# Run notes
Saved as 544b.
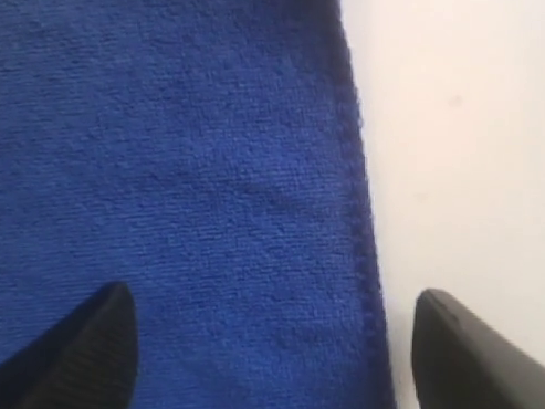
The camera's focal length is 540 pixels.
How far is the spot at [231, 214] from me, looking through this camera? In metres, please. 0.132 metres
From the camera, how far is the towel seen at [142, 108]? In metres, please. 0.132 metres
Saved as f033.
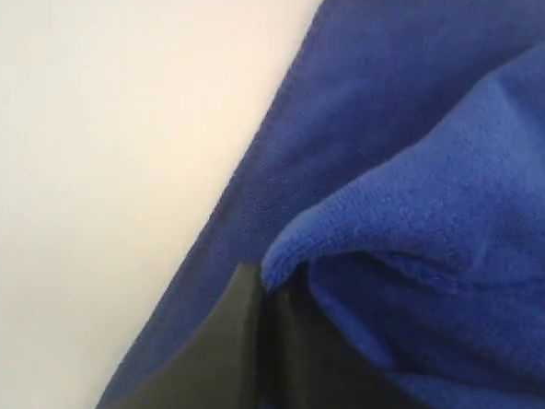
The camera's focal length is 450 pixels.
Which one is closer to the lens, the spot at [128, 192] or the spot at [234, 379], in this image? the spot at [234, 379]
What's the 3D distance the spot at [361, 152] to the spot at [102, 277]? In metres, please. 0.133 metres
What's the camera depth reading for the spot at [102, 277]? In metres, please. 0.216 metres
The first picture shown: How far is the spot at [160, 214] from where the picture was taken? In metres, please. 0.133 metres
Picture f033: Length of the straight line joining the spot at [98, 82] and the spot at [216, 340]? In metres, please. 0.182 metres
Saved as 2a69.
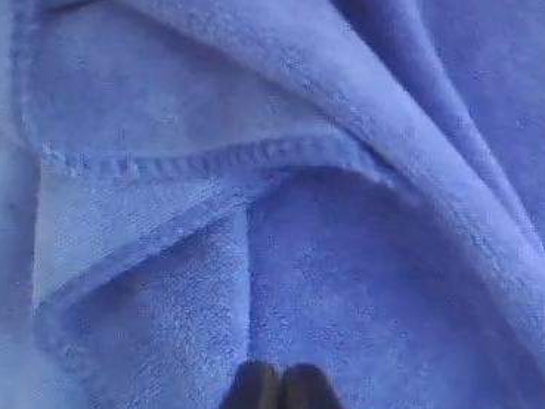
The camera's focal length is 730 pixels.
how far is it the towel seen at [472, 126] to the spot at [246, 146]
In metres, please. 0.055 metres
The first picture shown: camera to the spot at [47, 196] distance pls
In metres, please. 0.135 metres
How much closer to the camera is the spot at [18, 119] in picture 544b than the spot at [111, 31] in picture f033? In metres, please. 0.088 metres
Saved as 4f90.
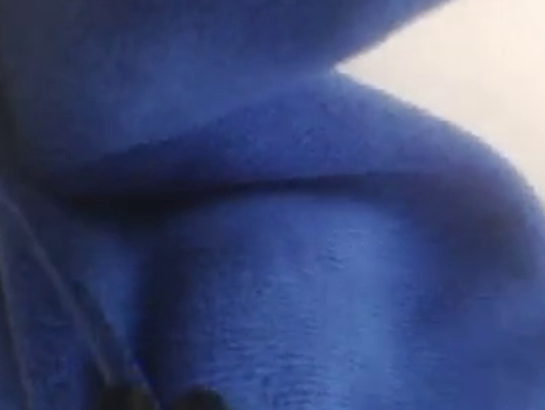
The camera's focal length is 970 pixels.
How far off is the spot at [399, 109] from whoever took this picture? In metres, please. 0.212 metres
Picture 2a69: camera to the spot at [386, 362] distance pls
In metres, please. 0.179 metres
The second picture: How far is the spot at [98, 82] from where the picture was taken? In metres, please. 0.222 metres
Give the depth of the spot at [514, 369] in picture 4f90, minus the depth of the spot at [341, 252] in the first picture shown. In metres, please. 0.076 metres
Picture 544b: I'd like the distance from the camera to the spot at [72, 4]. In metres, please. 0.131 metres
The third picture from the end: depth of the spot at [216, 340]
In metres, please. 0.081 metres
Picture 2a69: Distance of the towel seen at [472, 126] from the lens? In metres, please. 0.178 metres
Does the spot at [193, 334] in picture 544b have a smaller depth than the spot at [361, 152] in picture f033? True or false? true
